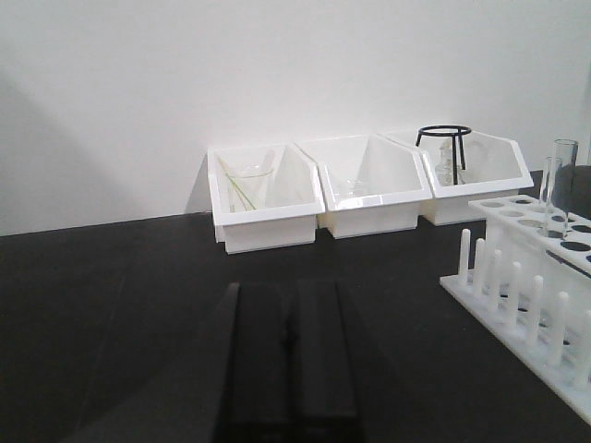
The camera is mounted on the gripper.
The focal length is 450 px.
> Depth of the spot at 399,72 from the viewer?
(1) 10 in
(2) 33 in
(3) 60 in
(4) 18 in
2
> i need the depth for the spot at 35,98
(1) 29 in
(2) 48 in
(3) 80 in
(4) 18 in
1
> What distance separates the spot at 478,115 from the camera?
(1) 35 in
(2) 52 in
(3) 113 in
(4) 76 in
1
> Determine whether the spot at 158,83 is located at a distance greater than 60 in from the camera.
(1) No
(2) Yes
1
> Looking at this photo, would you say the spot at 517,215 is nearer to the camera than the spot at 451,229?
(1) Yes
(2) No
1
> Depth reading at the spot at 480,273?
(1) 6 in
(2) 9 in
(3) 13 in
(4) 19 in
4
